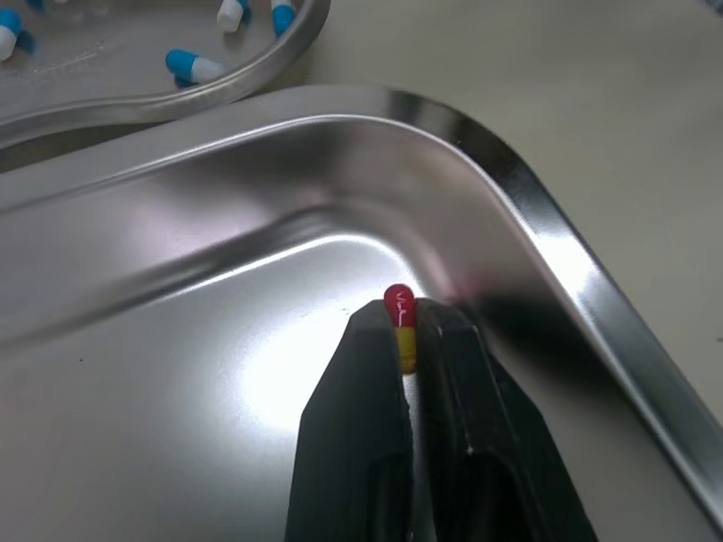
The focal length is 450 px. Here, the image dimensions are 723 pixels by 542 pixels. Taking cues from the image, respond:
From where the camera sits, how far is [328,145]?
106 mm

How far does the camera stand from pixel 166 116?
12.1 centimetres

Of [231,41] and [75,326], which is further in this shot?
[231,41]

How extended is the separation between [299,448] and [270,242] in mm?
65

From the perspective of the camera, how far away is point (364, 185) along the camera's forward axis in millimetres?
114

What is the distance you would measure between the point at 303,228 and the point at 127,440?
0.215ft

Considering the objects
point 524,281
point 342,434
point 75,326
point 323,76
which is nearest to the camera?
point 342,434

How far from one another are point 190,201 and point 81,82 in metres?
0.098

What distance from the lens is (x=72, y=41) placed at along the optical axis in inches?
6.69

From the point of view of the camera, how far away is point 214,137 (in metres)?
0.101

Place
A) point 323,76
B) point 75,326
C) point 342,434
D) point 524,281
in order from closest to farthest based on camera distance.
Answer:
point 342,434 < point 524,281 < point 75,326 < point 323,76

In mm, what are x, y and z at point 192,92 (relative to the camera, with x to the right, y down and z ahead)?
(-47, -50, 122)

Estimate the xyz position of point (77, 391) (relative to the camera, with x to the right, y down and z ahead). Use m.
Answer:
(-0.069, 0.029, 0.106)

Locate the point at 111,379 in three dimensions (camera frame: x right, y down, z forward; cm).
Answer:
(-6.1, 2.6, 10.7)

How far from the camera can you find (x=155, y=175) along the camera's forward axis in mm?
99

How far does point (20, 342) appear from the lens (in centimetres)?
11.1

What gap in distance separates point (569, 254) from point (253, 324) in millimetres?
74

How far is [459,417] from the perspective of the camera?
6.4 centimetres

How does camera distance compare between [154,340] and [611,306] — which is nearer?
[611,306]

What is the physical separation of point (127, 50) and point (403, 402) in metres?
0.173

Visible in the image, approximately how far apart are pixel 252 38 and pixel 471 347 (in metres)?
0.143

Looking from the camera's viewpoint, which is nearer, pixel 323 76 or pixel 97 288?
pixel 97 288

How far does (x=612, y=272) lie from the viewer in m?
0.121
